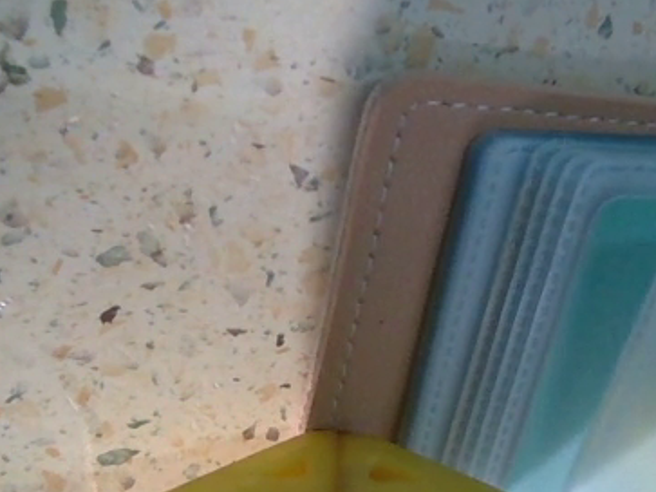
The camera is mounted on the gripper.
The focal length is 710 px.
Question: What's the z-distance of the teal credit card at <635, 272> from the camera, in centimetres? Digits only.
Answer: 8.4

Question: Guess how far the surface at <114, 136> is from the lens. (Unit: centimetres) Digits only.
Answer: 6.9

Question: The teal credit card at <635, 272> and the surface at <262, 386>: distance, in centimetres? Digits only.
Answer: 4.7

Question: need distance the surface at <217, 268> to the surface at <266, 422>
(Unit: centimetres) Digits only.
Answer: 2.4

